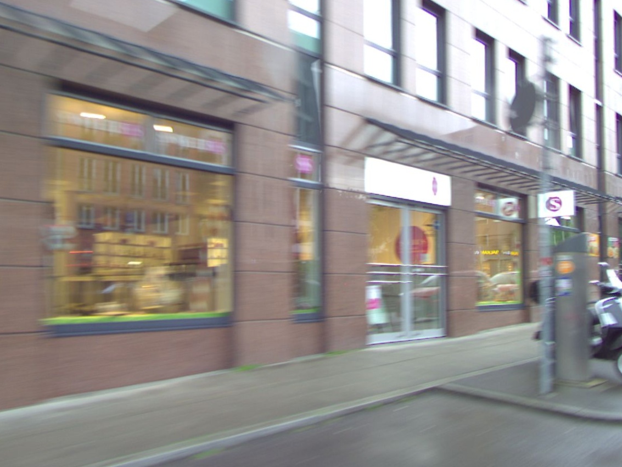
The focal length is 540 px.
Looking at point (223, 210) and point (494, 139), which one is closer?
point (223, 210)

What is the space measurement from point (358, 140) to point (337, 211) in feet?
4.27

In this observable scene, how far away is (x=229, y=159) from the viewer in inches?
294

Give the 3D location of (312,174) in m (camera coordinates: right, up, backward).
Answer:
(0.00, 0.93, -9.00)

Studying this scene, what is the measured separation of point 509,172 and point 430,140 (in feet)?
12.7

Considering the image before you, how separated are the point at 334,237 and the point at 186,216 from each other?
808 centimetres

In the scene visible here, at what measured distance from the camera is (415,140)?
30.8 feet

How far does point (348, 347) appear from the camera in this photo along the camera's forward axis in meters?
8.81

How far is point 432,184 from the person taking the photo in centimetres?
1094

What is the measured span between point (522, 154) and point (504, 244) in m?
2.41

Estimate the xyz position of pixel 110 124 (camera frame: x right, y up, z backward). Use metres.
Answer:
(-2.40, 1.26, -6.39)

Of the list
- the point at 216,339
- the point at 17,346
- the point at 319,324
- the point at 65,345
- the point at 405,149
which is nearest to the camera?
the point at 17,346

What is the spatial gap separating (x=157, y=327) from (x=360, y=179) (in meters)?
4.34

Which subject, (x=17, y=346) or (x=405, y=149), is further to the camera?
(x=405, y=149)

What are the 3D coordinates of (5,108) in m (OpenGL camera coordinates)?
(-3.11, 1.23, -5.36)

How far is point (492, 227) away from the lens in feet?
49.2

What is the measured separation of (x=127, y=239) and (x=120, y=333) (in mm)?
30161

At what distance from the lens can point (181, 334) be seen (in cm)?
680

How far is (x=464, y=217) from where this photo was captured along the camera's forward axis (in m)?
11.6

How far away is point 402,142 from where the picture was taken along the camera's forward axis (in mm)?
10208

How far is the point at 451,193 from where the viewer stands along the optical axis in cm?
1135

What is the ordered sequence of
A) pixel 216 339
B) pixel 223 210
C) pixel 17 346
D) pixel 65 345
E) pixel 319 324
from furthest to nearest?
pixel 319 324 > pixel 223 210 > pixel 216 339 > pixel 65 345 > pixel 17 346

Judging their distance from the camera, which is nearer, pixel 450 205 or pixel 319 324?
pixel 319 324
